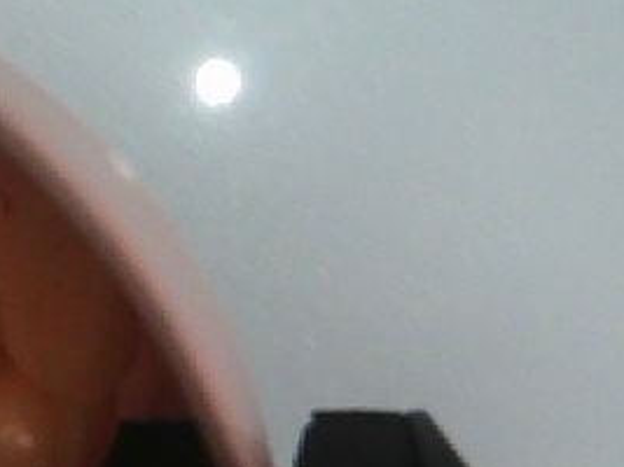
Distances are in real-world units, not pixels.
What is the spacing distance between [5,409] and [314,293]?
170mm

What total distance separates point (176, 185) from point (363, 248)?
0.186 feet

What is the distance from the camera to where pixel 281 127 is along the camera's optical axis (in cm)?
33.4

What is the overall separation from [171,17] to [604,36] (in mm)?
129

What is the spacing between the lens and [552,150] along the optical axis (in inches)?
12.89

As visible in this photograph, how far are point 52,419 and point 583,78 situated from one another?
22.9cm

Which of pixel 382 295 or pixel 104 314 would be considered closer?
pixel 104 314

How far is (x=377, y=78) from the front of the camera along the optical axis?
339 mm

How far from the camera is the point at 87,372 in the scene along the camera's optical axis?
0.147 meters

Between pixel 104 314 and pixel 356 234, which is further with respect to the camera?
pixel 356 234

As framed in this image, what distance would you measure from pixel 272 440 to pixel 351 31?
125mm

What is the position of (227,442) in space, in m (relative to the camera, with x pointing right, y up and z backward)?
(-0.008, -0.020, -0.112)

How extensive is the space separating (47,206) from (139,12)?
210 mm

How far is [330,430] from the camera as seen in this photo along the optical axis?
119mm

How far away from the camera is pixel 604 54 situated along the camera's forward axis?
1.109ft

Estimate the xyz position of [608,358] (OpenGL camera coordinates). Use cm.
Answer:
(7.7, -3.2, -30.6)

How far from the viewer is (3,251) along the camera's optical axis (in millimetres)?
151

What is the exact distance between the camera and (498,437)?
0.981ft

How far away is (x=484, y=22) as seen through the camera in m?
0.344

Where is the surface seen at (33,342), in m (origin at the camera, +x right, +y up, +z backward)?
(-0.036, -0.014, -0.149)
